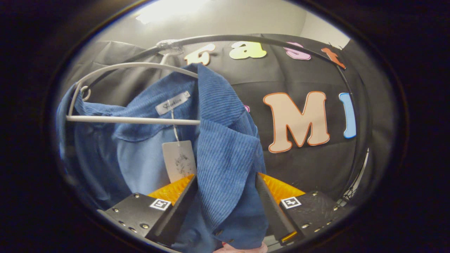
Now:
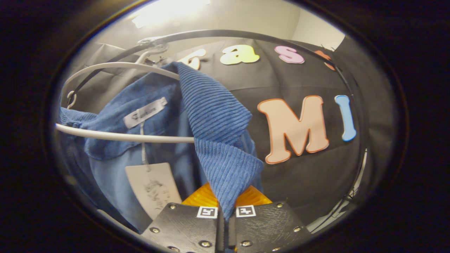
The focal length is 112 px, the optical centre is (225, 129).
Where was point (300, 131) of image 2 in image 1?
[302, 124]
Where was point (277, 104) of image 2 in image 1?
[282, 98]
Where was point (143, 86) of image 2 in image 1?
[168, 82]
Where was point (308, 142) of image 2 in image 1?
[309, 135]
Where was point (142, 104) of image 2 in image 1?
[169, 97]
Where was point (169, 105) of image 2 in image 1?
[191, 98]
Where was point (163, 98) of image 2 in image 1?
[186, 92]
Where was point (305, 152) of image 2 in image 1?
[306, 144]
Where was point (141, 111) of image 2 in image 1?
[171, 102]
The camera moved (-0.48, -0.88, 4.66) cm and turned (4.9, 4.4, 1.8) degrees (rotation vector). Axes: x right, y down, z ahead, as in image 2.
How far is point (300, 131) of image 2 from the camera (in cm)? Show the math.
Same point in image 1: (302, 124)
Lens distortion: too large to triangulate
Estimated depth: about 40.3 cm
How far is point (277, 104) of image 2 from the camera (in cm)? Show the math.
Same point in image 1: (282, 98)
Lens distortion: too large to triangulate
Estimated depth: about 42.7 cm
